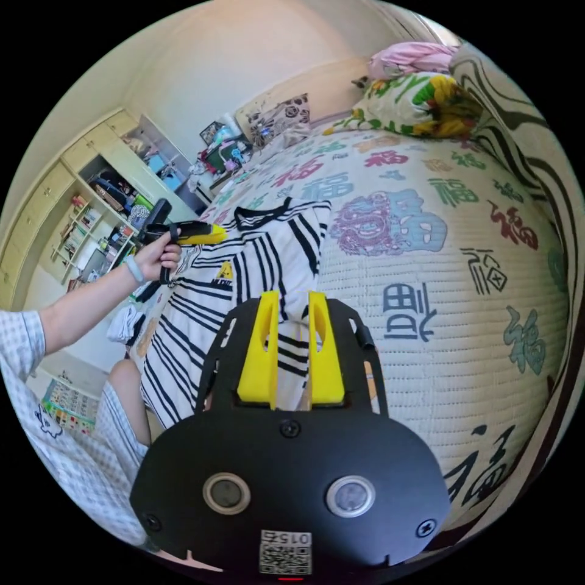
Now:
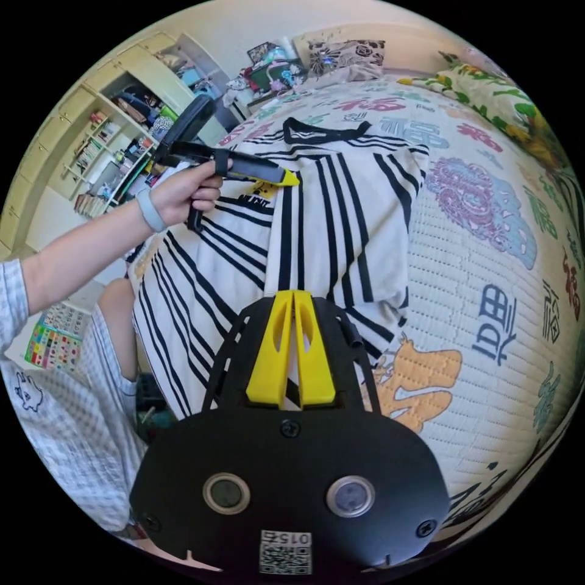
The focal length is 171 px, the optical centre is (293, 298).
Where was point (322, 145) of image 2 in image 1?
[259, 229]
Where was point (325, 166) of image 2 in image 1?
[259, 245]
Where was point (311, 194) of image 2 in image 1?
[253, 269]
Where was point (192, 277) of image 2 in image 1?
[186, 348]
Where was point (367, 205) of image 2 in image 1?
[287, 269]
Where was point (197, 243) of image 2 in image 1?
[186, 321]
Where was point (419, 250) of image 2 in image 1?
[325, 286]
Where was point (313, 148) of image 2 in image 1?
[254, 232]
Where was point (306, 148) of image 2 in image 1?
[250, 233]
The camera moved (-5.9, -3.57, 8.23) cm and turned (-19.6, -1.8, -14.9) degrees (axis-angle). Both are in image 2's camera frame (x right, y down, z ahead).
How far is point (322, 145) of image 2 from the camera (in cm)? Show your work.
Same point in image 1: (259, 229)
Lens distortion: too large to triangulate
Estimated depth ~ 23.2 cm
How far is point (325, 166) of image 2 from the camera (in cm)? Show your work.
Same point in image 1: (259, 245)
Lens distortion: too large to triangulate
Estimated depth ~ 21.1 cm
